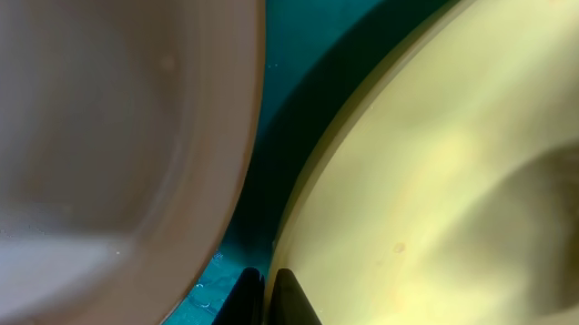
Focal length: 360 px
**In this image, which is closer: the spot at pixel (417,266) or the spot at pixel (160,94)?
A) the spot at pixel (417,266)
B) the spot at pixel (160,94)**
B)

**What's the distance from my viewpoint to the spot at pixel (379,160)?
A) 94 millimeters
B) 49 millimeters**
A)

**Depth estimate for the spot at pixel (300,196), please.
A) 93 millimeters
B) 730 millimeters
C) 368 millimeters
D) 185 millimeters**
A)

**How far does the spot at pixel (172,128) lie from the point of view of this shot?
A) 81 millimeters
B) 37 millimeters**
A)

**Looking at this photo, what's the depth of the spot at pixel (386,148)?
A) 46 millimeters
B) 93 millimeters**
B)

